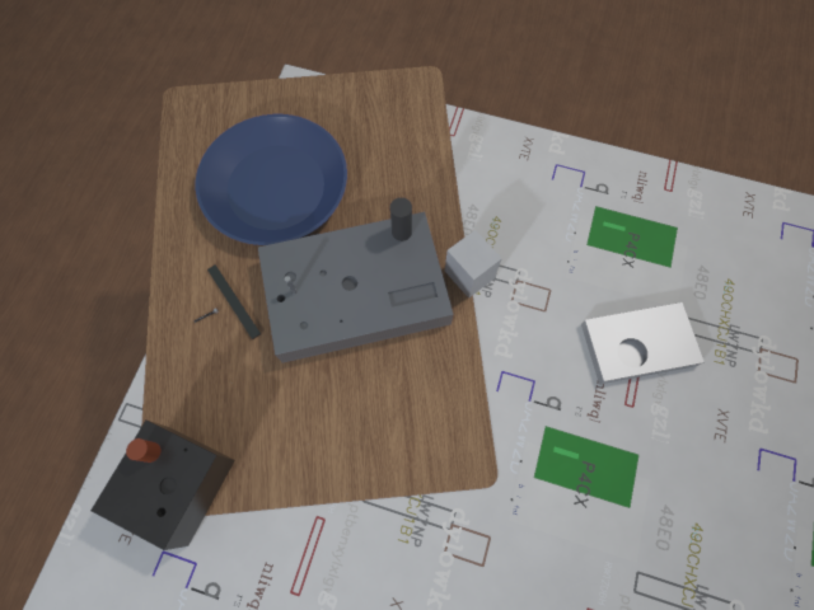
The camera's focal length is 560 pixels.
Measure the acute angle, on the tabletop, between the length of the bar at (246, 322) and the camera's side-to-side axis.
about 54°
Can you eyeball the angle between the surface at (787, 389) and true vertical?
about 90°
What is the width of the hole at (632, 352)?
about 3.7 cm
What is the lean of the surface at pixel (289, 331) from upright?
about 90°
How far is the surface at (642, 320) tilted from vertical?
about 90°
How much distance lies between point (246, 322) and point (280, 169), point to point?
about 22.5 cm
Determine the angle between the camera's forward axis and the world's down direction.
about 20°
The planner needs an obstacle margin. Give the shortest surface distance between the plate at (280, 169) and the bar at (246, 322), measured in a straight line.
about 4.2 cm
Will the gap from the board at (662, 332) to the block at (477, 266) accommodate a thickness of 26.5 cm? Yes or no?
no
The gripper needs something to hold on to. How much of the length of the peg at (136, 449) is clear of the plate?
about 3.3 cm
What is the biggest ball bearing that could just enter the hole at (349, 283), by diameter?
about 2.0 cm
